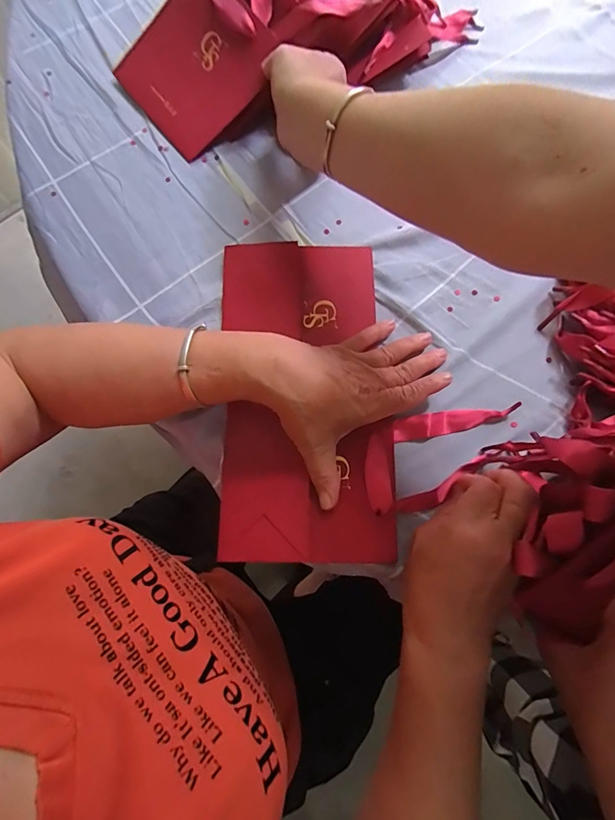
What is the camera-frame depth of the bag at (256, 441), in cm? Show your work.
Edge pixels: (308, 246), (308, 565)
Actual size across the line of sight ≈ 27.2 cm
Size in pixels = 565 − 246 = 319 px
Focal length ≈ 400 px
Depth = focal length × actual size / size in pixels = 400 × 27.2 / 319 = 34.1 cm
